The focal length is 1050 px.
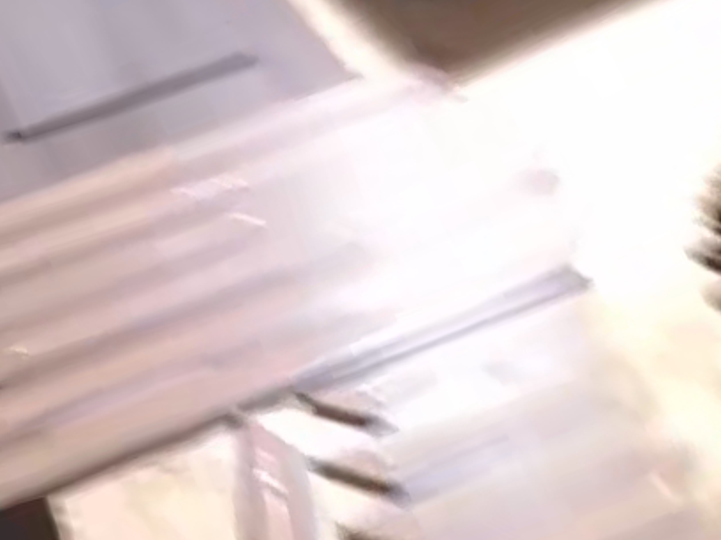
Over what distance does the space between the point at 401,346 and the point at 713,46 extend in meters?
0.449

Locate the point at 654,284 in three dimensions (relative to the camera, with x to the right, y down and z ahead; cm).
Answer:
(21.1, 1.0, 78.2)

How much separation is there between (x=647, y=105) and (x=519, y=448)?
1.249 ft

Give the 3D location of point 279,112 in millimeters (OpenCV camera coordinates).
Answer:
(-70, -137, 900)

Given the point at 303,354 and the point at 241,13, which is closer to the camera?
the point at 303,354

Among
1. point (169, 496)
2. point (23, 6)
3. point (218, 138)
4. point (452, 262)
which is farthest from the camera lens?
point (23, 6)

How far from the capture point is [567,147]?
0.878 m

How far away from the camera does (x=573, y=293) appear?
30.37 inches

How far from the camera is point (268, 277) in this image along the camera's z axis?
769 millimetres

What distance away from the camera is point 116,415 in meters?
0.698

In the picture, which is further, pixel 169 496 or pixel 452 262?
pixel 452 262

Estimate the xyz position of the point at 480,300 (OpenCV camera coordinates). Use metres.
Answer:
(0.085, 0.021, 0.763)

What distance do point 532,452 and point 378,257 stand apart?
186 millimetres

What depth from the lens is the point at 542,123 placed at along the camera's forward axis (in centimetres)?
89.5

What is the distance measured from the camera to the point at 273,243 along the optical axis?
0.787 m

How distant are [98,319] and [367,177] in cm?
23.9

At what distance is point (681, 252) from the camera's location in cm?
80.6

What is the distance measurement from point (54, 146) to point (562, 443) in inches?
19.17

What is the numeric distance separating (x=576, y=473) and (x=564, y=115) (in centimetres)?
35.2

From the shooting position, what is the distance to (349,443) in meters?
0.687

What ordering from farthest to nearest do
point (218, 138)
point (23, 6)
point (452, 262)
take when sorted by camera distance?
point (23, 6), point (218, 138), point (452, 262)

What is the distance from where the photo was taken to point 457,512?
25.68 inches

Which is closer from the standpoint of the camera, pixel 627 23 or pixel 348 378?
pixel 348 378
